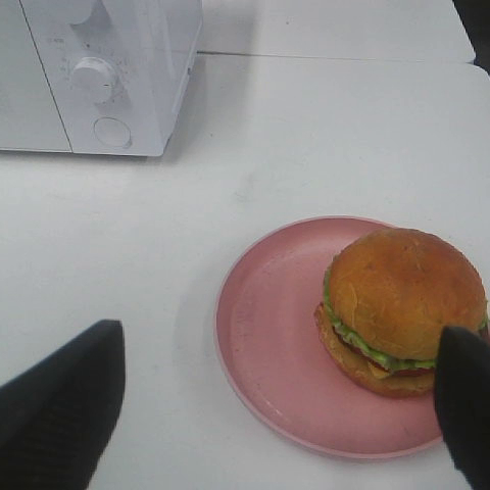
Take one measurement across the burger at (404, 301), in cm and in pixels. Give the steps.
Actual size ~ 11.4 cm
Endpoints: (340, 367), (456, 249)
Size in the image = sqrt((456 - 340)**2 + (367 - 249)**2) = 165 px
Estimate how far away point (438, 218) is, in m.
0.49
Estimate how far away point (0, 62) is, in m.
0.46
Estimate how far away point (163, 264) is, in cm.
45.0
